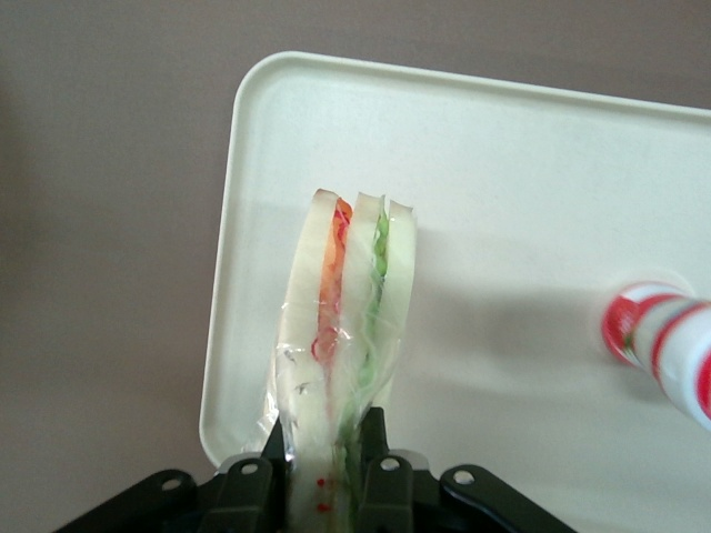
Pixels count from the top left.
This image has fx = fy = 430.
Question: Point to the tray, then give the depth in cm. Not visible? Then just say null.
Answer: (x=500, y=168), 24.5 cm

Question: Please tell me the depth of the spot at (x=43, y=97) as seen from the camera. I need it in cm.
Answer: About 27.0 cm

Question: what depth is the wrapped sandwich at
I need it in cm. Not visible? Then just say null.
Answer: About 14.4 cm

